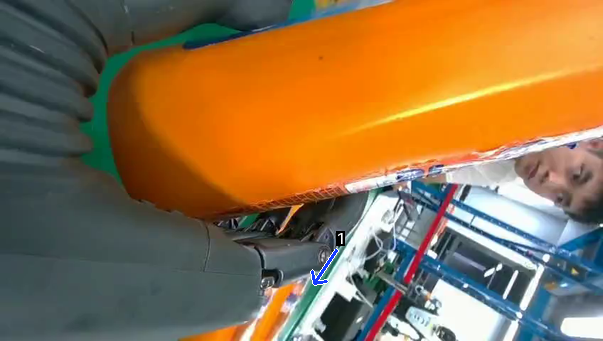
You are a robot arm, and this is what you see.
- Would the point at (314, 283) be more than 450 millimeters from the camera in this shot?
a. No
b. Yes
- b.
